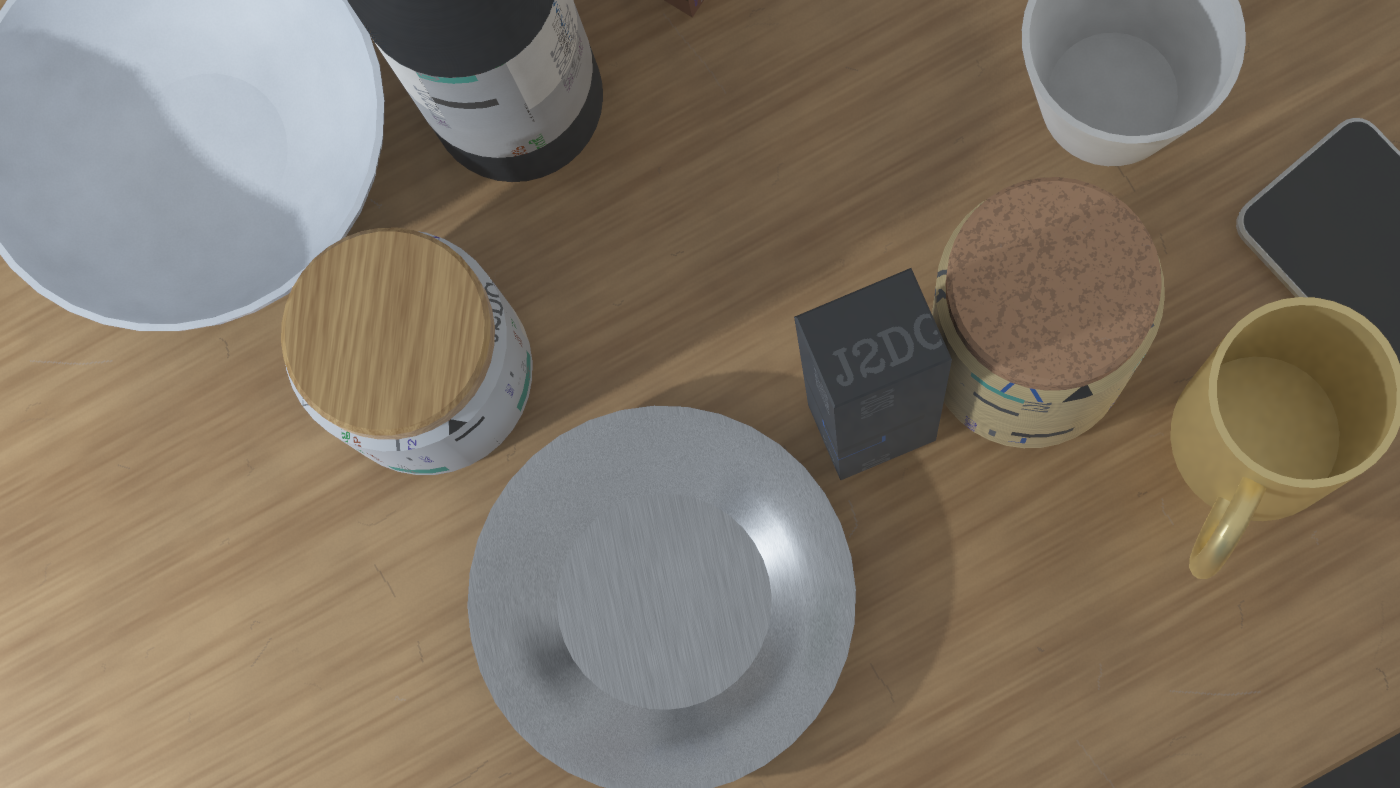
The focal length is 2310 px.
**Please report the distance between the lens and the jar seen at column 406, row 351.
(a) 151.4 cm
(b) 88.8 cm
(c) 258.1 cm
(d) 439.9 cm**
b

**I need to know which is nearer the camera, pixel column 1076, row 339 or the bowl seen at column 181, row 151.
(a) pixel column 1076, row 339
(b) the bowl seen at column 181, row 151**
a

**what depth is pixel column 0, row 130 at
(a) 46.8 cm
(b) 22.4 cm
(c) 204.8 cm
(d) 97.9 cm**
d

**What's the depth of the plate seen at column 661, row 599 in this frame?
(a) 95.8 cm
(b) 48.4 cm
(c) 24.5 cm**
a

